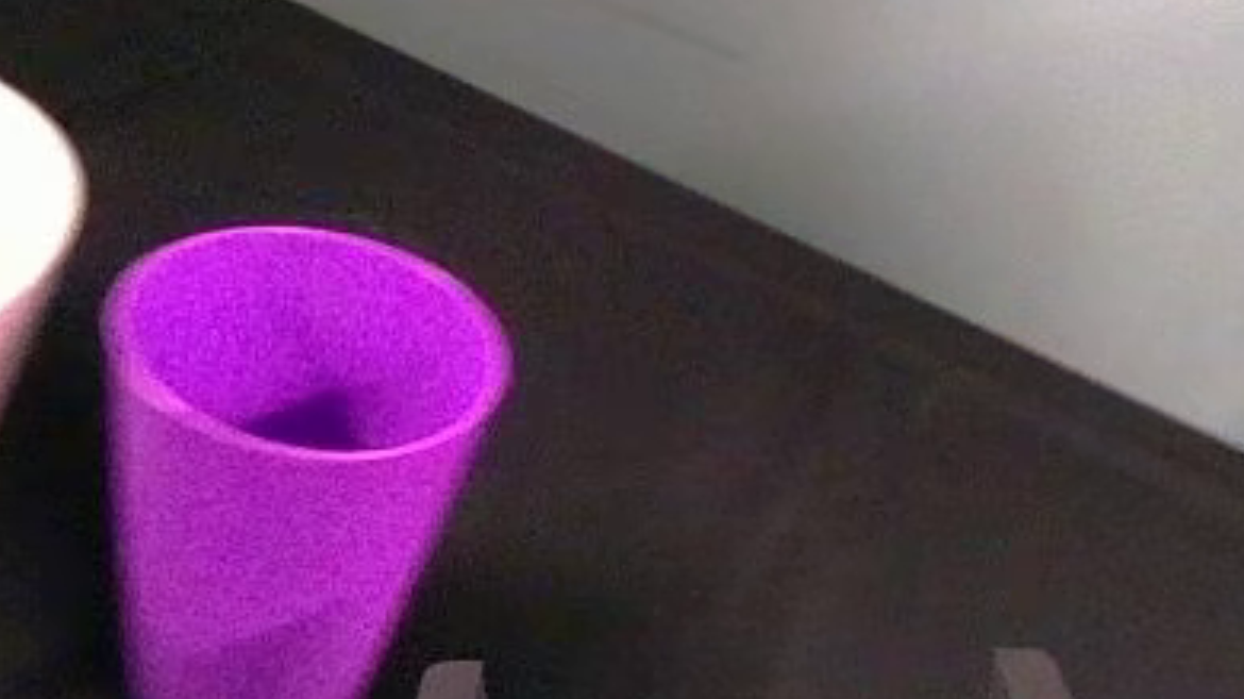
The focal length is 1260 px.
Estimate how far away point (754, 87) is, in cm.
78.5
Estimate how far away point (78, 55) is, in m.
0.437
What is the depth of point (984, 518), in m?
0.363
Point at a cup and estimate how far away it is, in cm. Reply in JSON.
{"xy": [311, 378], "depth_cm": 24.5}
